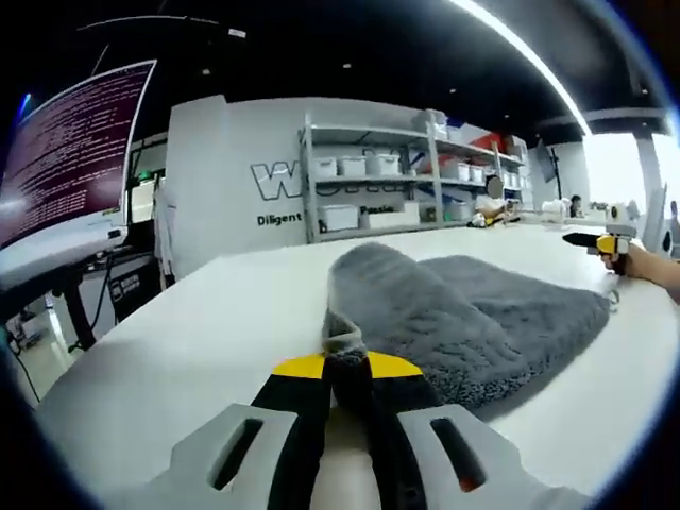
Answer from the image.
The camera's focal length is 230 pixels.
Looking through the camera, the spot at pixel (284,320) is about 0.26 m away.
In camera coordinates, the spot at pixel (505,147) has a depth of 3.67 m.
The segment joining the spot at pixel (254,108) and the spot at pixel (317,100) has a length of 0.85 m.
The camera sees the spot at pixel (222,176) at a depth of 2.24 m.
